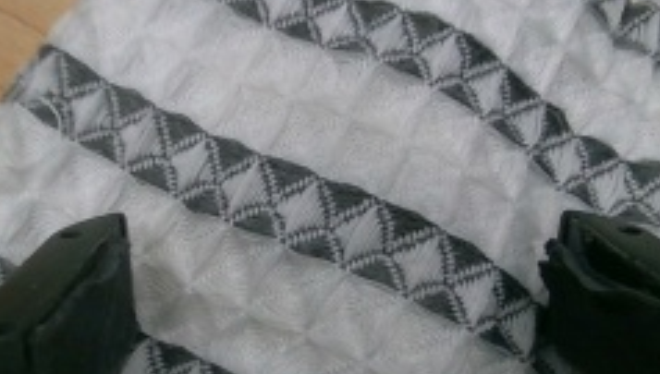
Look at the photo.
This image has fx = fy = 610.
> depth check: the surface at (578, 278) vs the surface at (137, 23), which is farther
surface at (137, 23)
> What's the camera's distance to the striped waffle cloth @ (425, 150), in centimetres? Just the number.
10.2
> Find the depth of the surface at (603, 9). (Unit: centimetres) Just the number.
12.3
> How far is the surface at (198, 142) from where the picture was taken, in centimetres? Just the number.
10.0
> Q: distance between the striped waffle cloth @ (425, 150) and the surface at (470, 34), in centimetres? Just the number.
2.7
